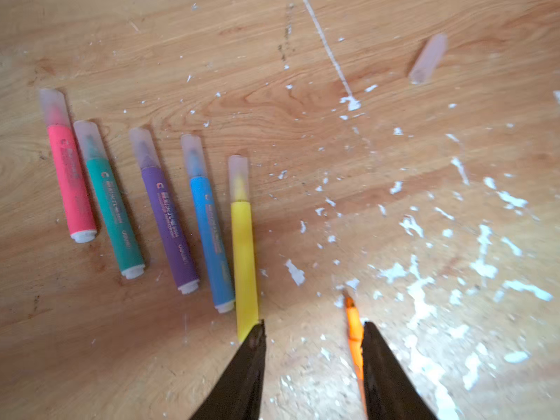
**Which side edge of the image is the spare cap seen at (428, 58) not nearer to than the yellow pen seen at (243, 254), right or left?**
left

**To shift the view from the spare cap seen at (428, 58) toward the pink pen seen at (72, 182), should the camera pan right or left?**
left

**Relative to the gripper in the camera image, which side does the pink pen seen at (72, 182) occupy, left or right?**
left

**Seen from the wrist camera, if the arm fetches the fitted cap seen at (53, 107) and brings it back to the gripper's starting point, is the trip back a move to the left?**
no

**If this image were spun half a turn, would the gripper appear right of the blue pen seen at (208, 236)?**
no

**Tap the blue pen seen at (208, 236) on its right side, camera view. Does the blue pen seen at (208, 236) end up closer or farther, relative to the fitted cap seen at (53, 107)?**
closer

